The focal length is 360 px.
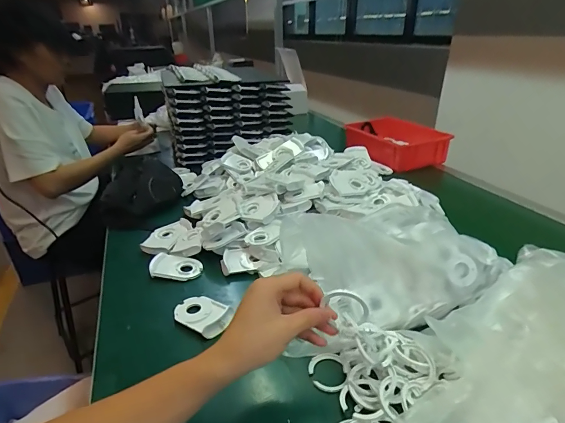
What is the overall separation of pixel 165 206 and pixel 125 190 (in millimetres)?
118

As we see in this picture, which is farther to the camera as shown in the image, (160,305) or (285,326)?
(160,305)

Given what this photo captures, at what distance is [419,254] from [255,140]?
74.0cm

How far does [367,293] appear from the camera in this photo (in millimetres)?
515

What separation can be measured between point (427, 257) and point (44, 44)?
103.8 centimetres

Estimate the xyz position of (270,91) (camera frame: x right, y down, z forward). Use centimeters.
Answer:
(-3.6, -37.5, 111.3)

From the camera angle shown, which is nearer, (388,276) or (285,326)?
(285,326)

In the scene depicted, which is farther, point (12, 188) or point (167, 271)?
point (12, 188)

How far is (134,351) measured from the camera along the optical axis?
0.47 m

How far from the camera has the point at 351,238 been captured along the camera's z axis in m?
0.52

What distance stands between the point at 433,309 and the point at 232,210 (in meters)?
0.40

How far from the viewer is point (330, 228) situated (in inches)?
19.83

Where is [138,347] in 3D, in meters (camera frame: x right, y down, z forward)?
(-0.193, 0.182, 0.477)

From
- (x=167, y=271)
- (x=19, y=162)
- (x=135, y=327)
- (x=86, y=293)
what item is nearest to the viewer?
(x=135, y=327)

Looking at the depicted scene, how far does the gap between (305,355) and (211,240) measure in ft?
0.96

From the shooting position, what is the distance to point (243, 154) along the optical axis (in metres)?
0.98

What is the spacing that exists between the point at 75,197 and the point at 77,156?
153mm

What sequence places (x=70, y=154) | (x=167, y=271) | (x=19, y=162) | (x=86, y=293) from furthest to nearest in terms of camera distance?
(x=86, y=293)
(x=70, y=154)
(x=19, y=162)
(x=167, y=271)

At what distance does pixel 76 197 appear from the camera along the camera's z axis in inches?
46.10

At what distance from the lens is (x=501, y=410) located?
0.30m

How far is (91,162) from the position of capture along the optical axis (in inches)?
41.49

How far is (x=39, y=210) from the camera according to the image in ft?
3.38

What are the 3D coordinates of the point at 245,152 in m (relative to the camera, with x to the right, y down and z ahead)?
(-0.103, -0.164, 0.992)
